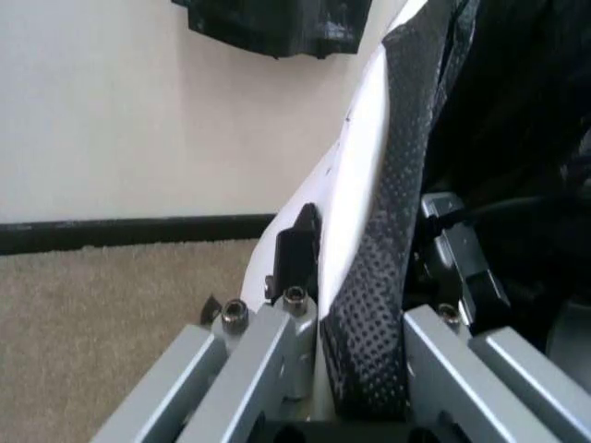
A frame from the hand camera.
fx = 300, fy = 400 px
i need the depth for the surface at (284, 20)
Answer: roughly 34.8 cm
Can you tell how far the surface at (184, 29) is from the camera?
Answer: roughly 41.8 cm
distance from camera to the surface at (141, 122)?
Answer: roughly 47.2 cm
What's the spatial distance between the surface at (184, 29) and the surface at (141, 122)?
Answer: roughly 13.3 cm
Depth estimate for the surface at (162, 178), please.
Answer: roughly 53.9 cm
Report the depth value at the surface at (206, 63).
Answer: roughly 45.2 cm
